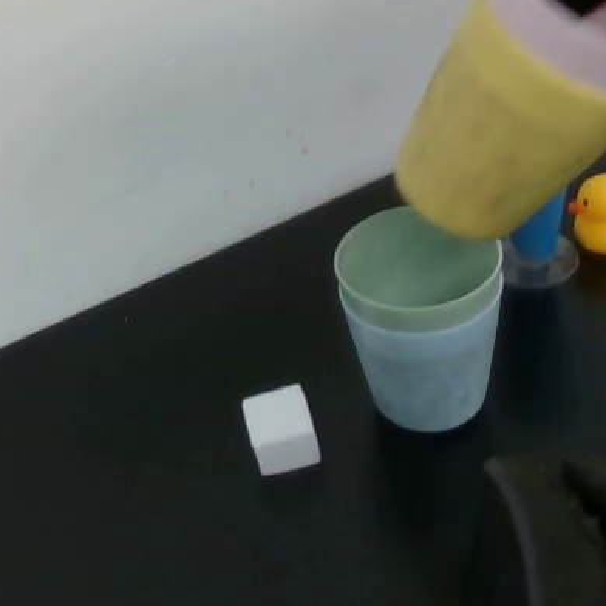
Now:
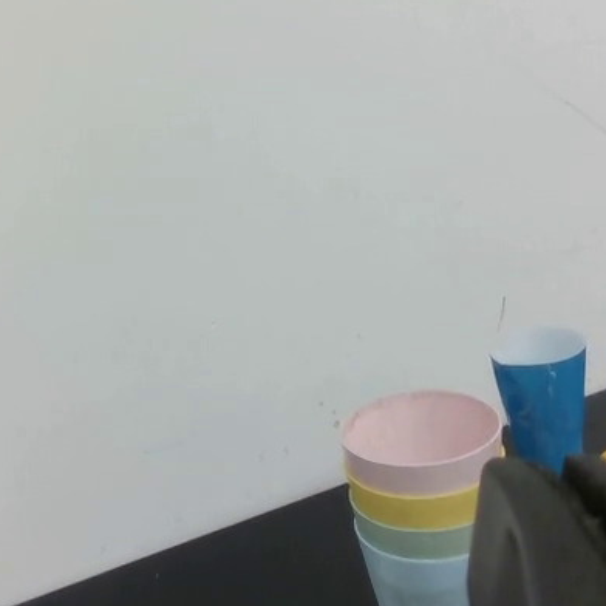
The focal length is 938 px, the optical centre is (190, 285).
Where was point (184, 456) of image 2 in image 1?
[146, 198]
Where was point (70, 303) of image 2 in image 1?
[5, 45]
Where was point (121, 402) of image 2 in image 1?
[74, 149]
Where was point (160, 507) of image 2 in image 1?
[124, 250]
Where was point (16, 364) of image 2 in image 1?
out of view
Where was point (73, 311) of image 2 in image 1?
[10, 54]
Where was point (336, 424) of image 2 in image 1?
[304, 148]
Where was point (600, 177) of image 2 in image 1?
out of view
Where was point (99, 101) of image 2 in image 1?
out of view
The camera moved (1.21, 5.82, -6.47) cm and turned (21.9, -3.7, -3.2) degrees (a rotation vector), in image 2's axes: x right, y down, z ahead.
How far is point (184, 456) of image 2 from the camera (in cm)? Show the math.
In image 1: (146, 198)
Lens distortion: small
Corrected for the turn = (146, 198) rotated by (-21.9, 3.7, 3.2) degrees = (202, 564)
Disparity in y = 564 − 456 = 108 px
Pixels from centre = 564 − 285 = 279 px
Depth = (focal length × move down − pixels from centre × move ahead) / disparity = (938 × 5.82 − 279 × (-6.47)) / 108 = (5459.16 − (-1805.13)) / 108 = 7264.29 / 108 = 67.3 cm
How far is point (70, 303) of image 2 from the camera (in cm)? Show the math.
In image 1: (5, 45)
Lens distortion: small
Corrected for the turn = (5, 45) rotated by (-21.9, 3.7, 3.2) degrees = (75, 402)
Disparity in y = 402 − 303 = 99 px
Pixels from centre = 402 − 285 = 117 px
Depth = (focal length × move down − pixels from centre × move ahead) / disparity = (938 × 5.82 − 117 × (-6.47)) / 99 = (5459.16 − (-756.99)) / 99 = 6216.15 / 99 = 62.8 cm
